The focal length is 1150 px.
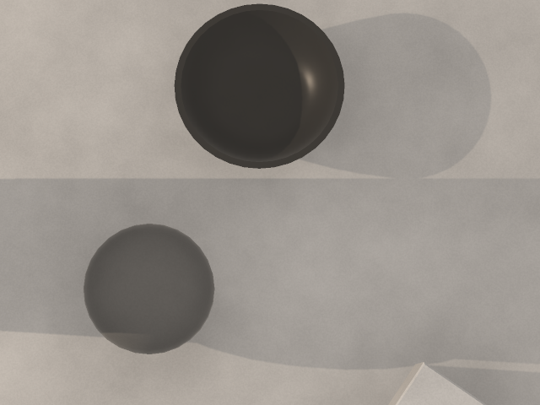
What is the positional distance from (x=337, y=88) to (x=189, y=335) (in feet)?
0.427

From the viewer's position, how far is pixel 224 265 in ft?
1.751

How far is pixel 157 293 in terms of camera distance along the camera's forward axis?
476mm

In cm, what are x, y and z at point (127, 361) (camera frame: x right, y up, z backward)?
(-6.5, -7.3, -52.6)

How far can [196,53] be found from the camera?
0.531 meters

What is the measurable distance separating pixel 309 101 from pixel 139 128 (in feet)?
0.266

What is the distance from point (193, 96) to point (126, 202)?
0.059 m

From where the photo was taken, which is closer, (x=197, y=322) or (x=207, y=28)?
(x=197, y=322)

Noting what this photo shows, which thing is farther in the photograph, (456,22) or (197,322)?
(456,22)

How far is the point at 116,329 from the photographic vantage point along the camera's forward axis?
0.483 m

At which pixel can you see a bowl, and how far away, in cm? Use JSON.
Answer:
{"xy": [259, 86], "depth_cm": 54.4}

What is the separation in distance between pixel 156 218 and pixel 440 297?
13.6 centimetres

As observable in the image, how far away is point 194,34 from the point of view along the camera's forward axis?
1.730 feet

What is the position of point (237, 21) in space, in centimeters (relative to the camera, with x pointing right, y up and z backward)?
(-1.5, 8.4, -53.4)

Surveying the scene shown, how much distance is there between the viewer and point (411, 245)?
53.5 centimetres

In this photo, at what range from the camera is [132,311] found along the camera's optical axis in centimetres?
47.6

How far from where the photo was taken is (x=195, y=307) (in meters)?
0.486
